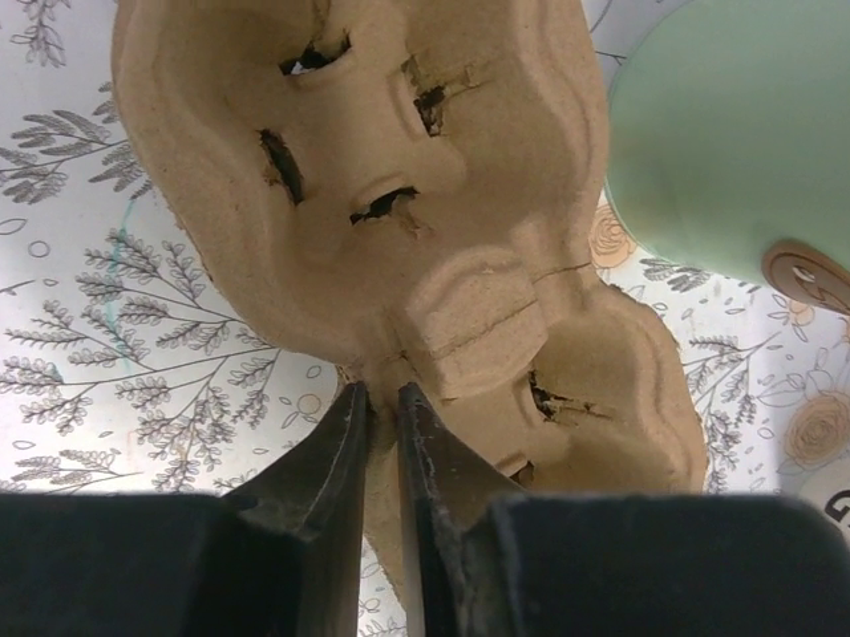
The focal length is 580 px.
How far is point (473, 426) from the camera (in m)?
0.16
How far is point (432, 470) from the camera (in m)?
0.09
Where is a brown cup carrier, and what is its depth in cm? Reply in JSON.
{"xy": [369, 133], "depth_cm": 15.5}
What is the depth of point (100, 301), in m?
0.20
